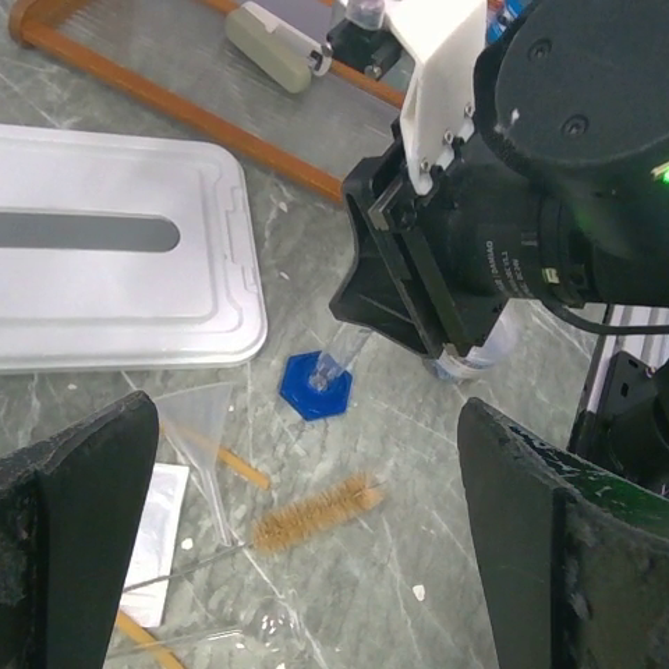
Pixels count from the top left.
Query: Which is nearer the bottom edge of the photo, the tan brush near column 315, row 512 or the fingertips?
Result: the tan brush near column 315, row 512
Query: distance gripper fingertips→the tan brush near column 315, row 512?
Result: 11.0in
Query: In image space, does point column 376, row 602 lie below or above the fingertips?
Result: below
